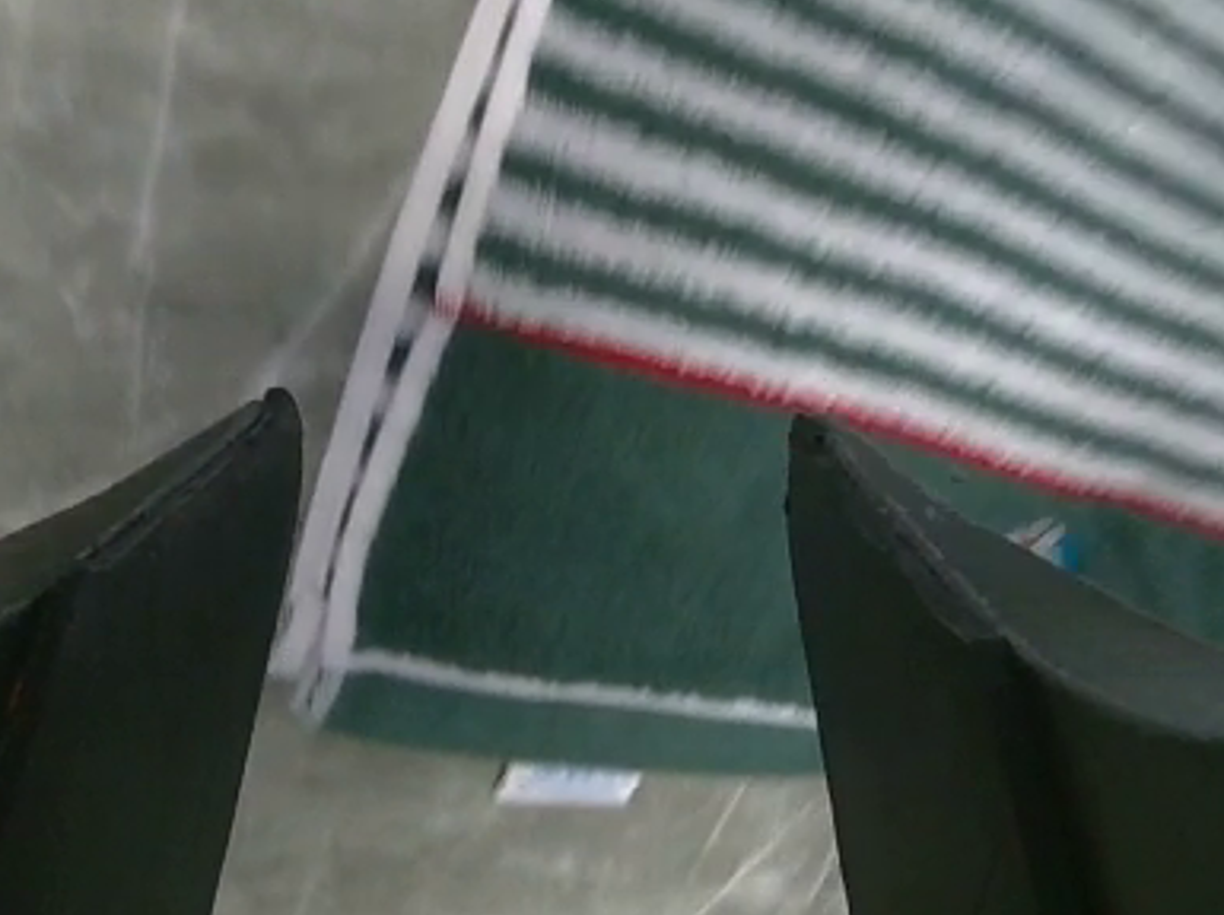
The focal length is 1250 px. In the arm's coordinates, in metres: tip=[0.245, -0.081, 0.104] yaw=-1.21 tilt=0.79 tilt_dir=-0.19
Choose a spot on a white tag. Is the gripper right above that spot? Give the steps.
White tag: pixel (535, 786)
Going straight down, the gripper lands at: (326, 281)
Error right in the picture ≈ 0.045 m
Error up in the picture ≈ -0.123 m
Picture right, in the arm's axes = (cos(yaw), sin(yaw)) = (cos(-1.21), sin(-1.21)) = (0.353, -0.936)
Picture up, in the arm's axes = (-sin(yaw), cos(yaw)) = (0.936, 0.353)
Move = error right × picture right + error up × picture up = 0.045 × (0.353, -0.936) + (-0.123) × (0.936, 0.353) = (-0.099, -0.086) m
New position = tip + move = (0.245, -0.081) + (-0.099, -0.086) = (0.146, -0.167) m
Distance to move = √((-0.099)² + (-0.086)²) = 0.131 m
Lined up (within 0.02 m)? 0.131 ≥ 0.02, so no
